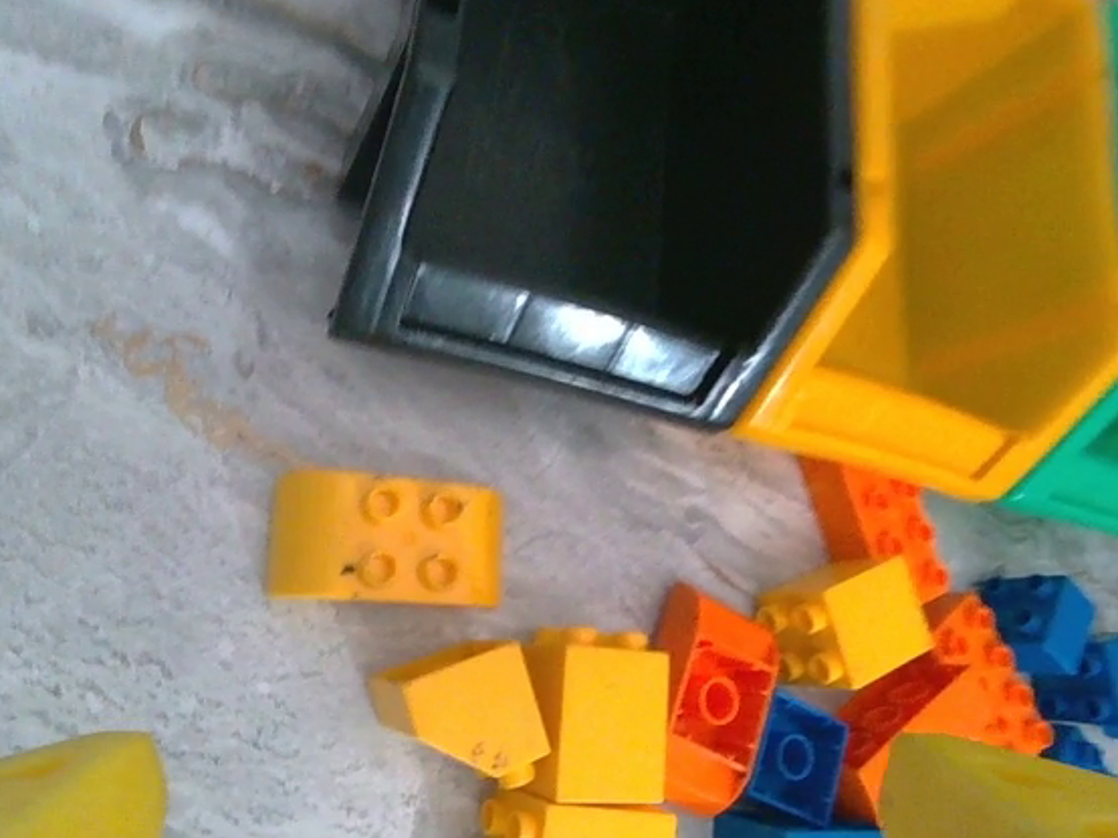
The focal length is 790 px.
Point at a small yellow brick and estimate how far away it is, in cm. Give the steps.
Location: (467, 699)
Opposite edges: (414, 736), (536, 701)
Apparent size = √((536 − 414)² + (736 − 701)²) = 127 px
Real size ≈ 3.1 cm
Depth = focal length × real size ÷ apparent size = 790 × 3.1 ÷ 127 = 19.3 cm
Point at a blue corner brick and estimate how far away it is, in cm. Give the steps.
Location: (804, 746)
Opposite edges: (785, 813), (816, 709)
Apparent size = √((816 − 785)² + (813 − 709)²) = 109 px
Real size ≈ 3.2 cm
Depth = focal length × real size ÷ apparent size = 790 × 3.2 ÷ 109 = 23.2 cm
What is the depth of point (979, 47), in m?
0.294
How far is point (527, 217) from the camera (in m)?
0.252
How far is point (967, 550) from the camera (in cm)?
31.7
